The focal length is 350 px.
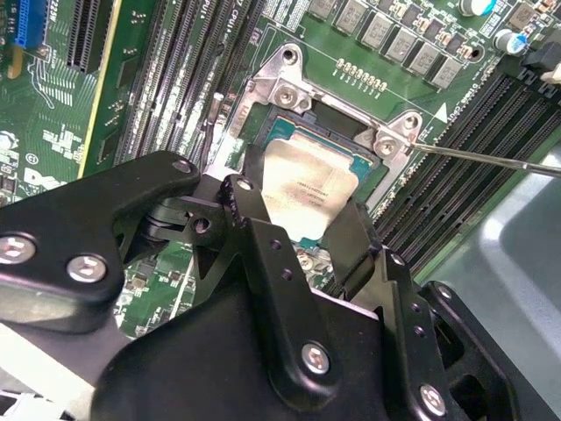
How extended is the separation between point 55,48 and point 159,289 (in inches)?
5.04

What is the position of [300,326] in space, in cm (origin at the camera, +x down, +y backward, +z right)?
(2.2, -6.6, 0.4)

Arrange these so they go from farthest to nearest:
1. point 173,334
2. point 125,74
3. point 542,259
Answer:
point 542,259, point 125,74, point 173,334

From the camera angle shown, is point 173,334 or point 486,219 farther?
point 486,219

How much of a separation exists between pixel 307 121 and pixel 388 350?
94mm

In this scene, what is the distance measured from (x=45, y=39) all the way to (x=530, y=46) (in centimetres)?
17.8

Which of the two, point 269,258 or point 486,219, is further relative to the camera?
point 486,219

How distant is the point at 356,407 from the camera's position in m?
0.064

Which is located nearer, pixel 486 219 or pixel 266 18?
pixel 266 18

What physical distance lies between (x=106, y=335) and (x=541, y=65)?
5.87 inches

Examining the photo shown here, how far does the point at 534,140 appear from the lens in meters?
0.146

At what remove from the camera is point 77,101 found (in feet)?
0.460

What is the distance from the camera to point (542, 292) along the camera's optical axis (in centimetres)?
13.7

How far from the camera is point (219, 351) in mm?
62

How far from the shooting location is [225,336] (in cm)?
6.5

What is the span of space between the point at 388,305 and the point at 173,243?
0.121 m

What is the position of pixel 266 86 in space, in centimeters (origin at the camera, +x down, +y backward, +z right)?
(-4.8, -13.6, -0.5)

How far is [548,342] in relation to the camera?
12.6 centimetres

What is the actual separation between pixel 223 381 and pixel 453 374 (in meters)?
0.072

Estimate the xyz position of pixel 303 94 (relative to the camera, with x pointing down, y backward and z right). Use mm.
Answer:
(-45, -136, 10)

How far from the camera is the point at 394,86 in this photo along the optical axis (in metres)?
0.137

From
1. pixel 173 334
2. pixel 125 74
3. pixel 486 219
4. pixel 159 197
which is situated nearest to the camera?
pixel 173 334

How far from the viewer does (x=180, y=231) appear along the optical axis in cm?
10.4
